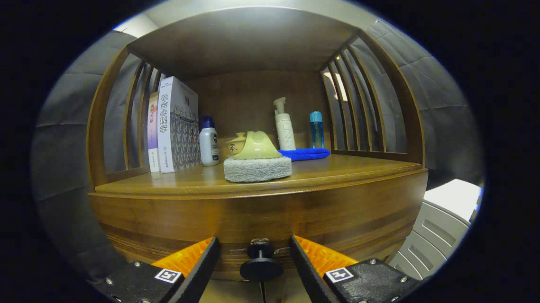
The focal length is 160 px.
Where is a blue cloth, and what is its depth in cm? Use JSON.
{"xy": [312, 153], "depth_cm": 32.3}
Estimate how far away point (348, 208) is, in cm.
14.0
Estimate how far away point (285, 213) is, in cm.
14.0
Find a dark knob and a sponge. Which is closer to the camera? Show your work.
Dark knob: at (261, 269), depth ≈ 10.7 cm
Sponge: at (244, 170), depth ≈ 15.1 cm
Depths: 10.7 < 15.1
Closer: dark knob
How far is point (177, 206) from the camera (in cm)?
13.9
